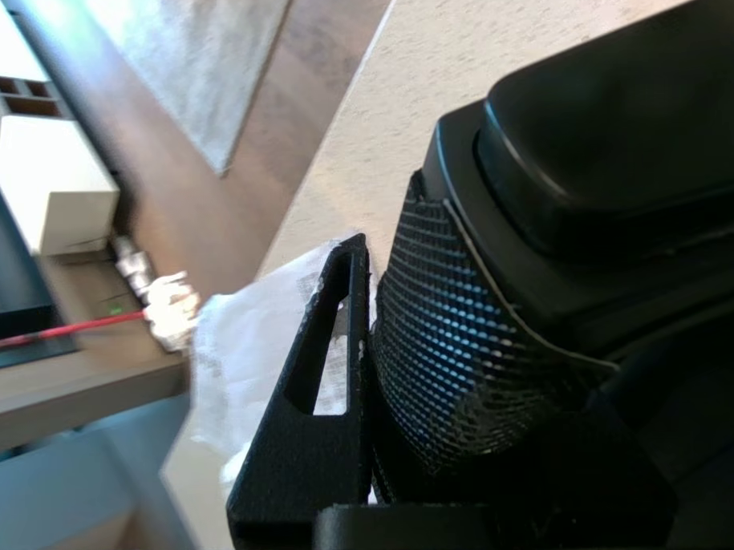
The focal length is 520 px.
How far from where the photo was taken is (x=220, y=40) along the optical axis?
2.01m

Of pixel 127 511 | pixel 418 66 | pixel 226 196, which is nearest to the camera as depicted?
pixel 418 66

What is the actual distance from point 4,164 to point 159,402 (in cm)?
143.9

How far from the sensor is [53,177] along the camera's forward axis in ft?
7.81

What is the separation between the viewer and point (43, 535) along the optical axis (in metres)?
2.82

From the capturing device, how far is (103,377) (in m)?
2.22

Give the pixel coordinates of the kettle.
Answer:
(660, 118)

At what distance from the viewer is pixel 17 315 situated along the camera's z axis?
2232 mm

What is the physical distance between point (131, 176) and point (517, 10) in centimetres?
269.3

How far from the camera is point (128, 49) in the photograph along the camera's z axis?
2511 millimetres

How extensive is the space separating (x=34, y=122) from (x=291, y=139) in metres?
1.64

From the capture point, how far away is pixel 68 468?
311.6 centimetres

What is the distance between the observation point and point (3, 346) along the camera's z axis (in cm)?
213.9

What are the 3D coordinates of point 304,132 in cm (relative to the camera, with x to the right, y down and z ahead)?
(-21.2, -48.3, 174.8)

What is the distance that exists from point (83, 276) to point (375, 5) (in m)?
1.98

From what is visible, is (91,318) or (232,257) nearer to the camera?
(232,257)

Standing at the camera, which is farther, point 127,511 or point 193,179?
point 127,511

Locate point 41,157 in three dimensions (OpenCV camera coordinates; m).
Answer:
(-1.538, -0.555, 2.430)
